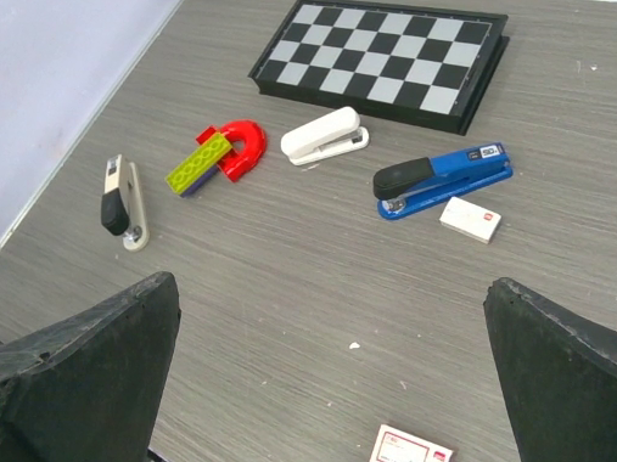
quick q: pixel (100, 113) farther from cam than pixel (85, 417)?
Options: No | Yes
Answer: Yes
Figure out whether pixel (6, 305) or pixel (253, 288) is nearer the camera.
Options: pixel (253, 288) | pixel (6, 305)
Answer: pixel (253, 288)
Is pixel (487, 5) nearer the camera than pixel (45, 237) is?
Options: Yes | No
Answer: Yes
